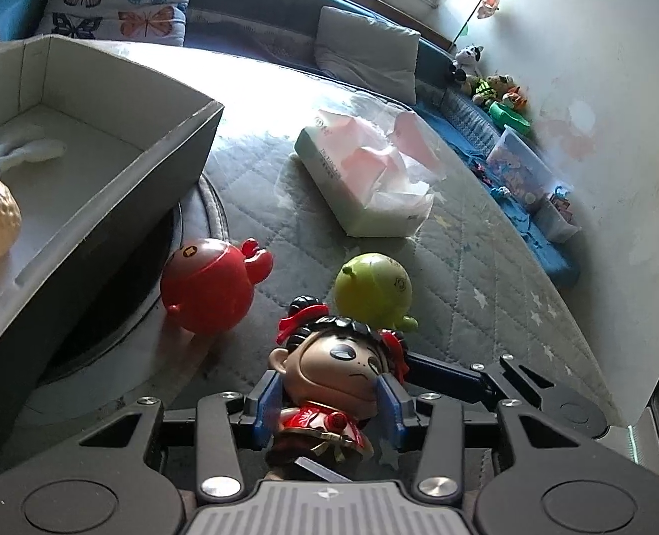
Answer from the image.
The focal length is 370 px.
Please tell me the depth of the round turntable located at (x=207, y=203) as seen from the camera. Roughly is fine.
26 centimeters.
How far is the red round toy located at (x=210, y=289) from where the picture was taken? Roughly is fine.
16 centimeters.
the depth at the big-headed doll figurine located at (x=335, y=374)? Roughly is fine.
15 centimeters.
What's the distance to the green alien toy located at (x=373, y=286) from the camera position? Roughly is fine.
22 centimeters.
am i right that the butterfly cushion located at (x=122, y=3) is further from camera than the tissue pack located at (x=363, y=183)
Yes.
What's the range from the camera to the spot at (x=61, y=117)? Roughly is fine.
24 centimeters.
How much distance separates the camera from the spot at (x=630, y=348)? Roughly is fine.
138 centimeters.
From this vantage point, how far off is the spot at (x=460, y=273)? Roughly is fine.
36 centimeters.
